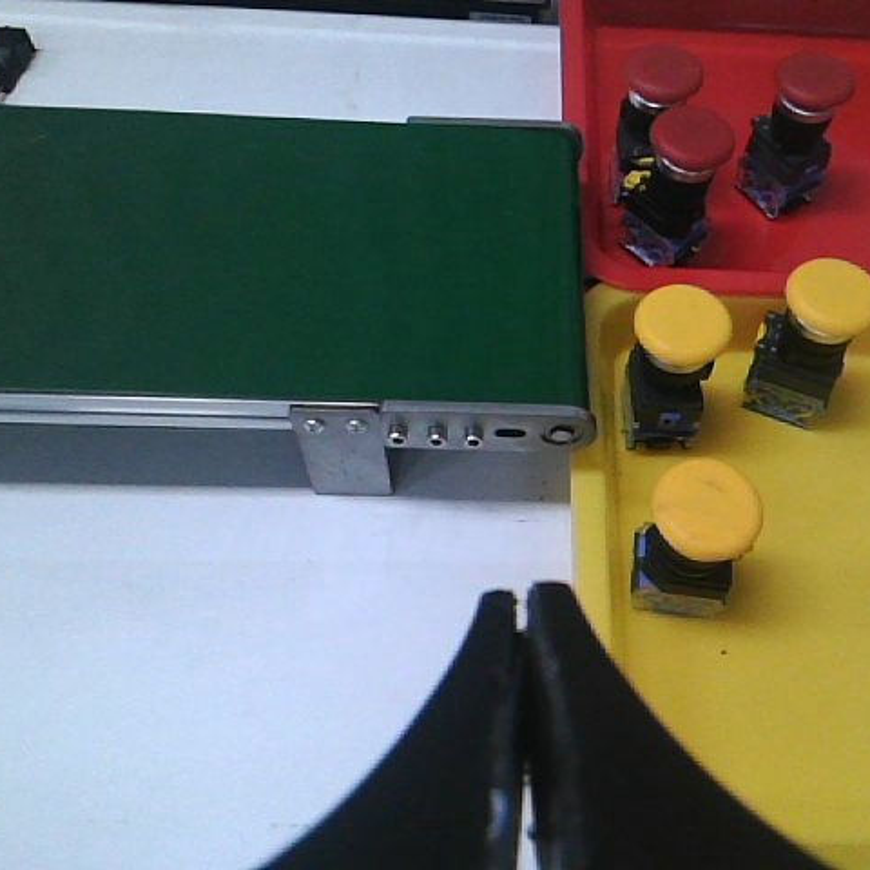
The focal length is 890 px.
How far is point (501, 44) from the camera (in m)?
0.55
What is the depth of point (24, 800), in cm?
31.5
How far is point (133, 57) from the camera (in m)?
0.53
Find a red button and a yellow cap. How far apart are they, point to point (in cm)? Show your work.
Red button: at (666, 73), depth ≈ 41.7 cm
Yellow cap: at (705, 506), depth ≈ 30.3 cm
Difference across the image ≈ 19.0 cm
Depth difference = 41.7 - 30.3 = 11.4 cm
Straight-line distance = sqrt(difference across the image^2 + depth difference^2) = sqrt(19.0^2 + 11.4^2) = 22.2 cm
